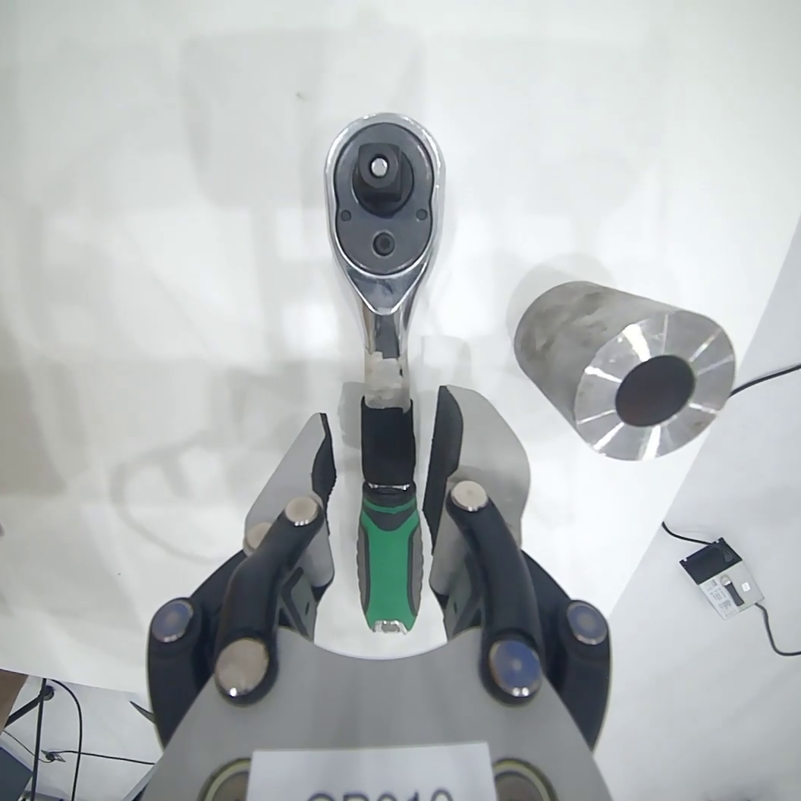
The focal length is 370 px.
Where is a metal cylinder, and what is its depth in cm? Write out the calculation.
Location: (640, 374)
Edges: (596, 450), (643, 297)
Size in the image = sqrt((643 - 596)**2 + (450 - 297)**2) = 160 px
Physical size ~ 4.1 cm
Distance = focal length * physical size / size in the image = 370 * 4.1 / 160 = 9.5 cm
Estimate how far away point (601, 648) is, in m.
0.065
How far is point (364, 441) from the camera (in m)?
0.137
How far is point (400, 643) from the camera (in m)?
0.229
